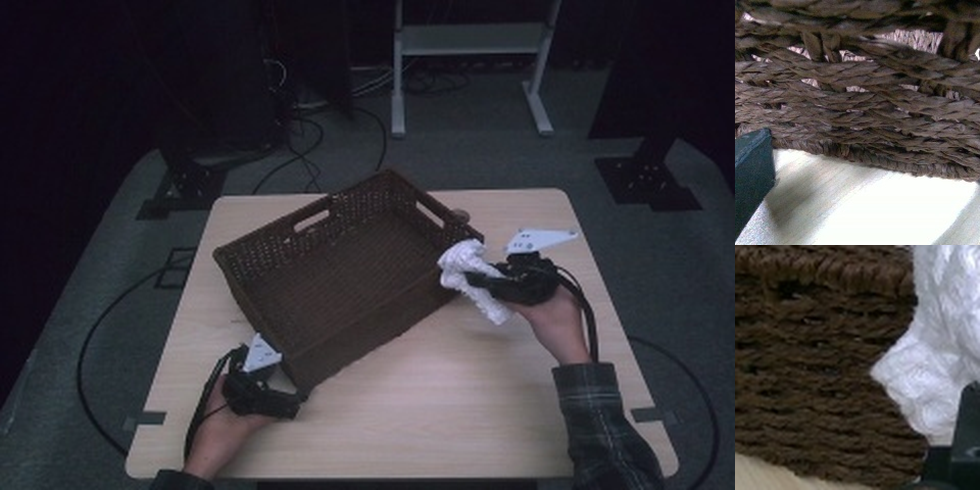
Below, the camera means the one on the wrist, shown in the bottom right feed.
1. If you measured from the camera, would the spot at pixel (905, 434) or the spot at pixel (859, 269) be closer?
the spot at pixel (859, 269)
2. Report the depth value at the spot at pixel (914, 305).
14.7 centimetres
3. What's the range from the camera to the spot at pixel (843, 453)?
22.1 centimetres
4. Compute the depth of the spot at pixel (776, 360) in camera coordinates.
19.4 centimetres
